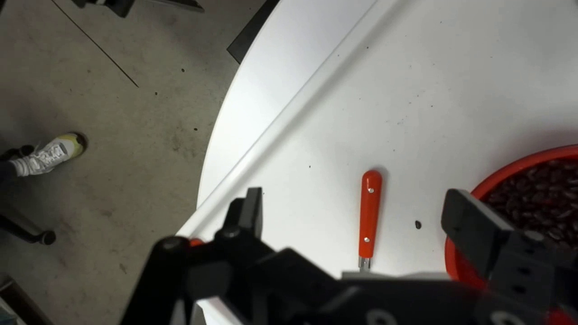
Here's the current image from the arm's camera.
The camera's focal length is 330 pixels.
What's the range from the camera to the spot at pixel (154, 53) in feet?
3.9
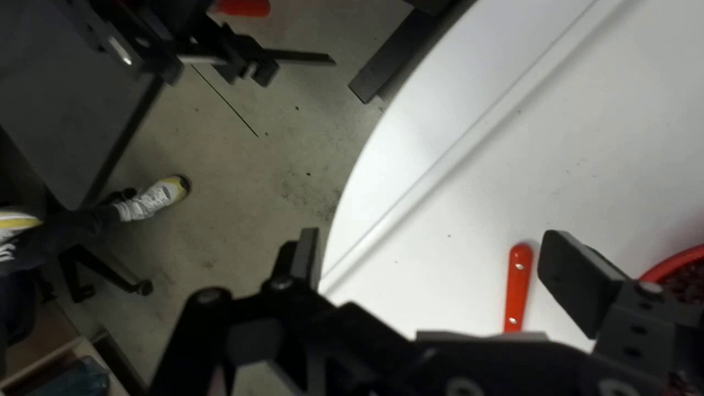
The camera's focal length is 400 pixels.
What's the range from the camera to the spot at pixel (213, 163) in feet?
4.8
